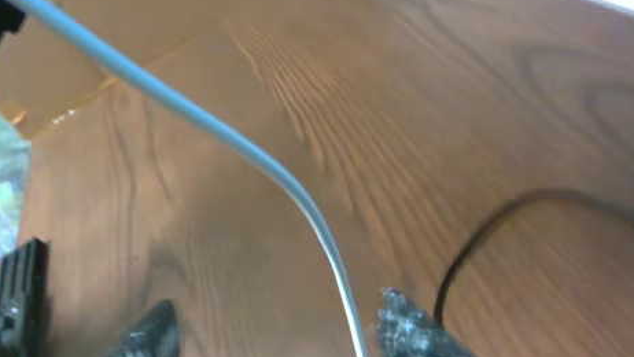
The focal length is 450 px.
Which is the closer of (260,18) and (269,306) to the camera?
(269,306)

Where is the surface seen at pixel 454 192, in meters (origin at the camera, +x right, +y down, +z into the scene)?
(0.125, 0.013, 0.423)

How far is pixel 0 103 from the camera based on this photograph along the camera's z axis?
810 millimetres

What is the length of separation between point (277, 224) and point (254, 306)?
3.66 inches

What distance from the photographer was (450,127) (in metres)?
0.475

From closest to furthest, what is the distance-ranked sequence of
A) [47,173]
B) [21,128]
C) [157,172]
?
[157,172], [47,173], [21,128]

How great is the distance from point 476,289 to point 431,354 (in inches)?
12.22

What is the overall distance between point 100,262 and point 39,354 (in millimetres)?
122

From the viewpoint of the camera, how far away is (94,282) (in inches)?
20.49

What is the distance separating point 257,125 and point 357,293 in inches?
11.48

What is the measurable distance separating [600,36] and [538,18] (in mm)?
72

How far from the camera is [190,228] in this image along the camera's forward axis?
1.698 ft

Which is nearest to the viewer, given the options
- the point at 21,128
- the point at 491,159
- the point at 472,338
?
the point at 472,338

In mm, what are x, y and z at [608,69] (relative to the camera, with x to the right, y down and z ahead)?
(275, -104, 452)

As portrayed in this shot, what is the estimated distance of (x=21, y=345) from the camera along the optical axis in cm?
45.6

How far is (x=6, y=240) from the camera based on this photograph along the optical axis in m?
0.992

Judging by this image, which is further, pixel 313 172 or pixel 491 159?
pixel 313 172

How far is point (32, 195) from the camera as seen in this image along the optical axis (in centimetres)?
70.9

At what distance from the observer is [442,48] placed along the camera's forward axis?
56.0 cm

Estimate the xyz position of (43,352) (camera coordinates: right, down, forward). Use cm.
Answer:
(-31.3, 19.9, 47.4)

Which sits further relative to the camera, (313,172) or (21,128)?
(21,128)

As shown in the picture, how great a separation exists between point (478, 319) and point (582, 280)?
77mm

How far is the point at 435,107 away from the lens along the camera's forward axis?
501mm
